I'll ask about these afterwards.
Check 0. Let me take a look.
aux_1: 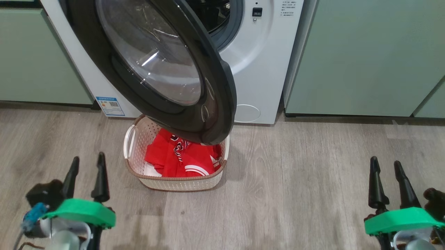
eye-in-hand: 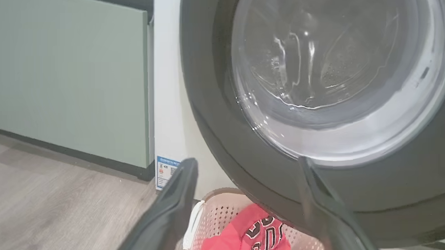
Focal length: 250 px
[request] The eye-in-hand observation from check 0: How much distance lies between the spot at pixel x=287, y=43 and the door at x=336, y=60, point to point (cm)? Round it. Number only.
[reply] 9
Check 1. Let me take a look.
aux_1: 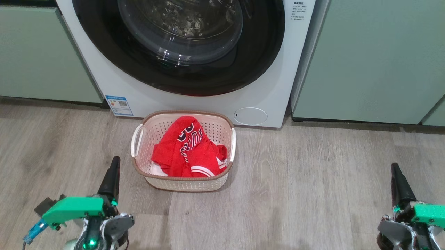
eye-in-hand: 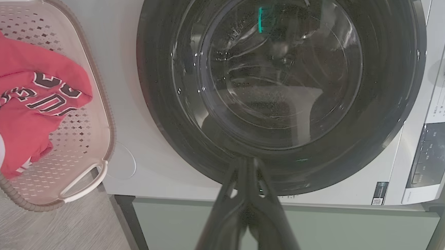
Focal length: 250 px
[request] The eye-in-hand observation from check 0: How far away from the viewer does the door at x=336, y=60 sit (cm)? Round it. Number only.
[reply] 45
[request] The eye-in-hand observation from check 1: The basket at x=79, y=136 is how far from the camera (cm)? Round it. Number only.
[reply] 54
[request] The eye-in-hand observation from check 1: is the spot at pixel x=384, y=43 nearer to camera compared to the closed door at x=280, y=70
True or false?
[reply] true
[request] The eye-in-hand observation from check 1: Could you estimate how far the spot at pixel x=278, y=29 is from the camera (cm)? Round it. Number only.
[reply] 47
